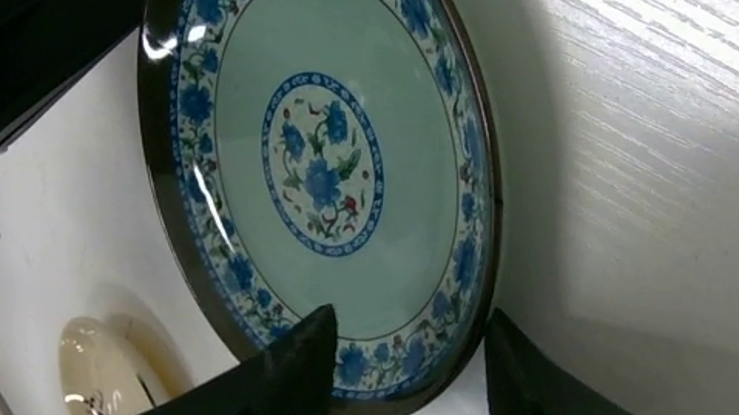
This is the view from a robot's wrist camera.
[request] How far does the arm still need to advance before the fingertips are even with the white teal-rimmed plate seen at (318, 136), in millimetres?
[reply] 52 millimetres from the fingertips.
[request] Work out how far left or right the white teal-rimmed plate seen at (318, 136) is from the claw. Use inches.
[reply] 1.1 inches left, more or less.
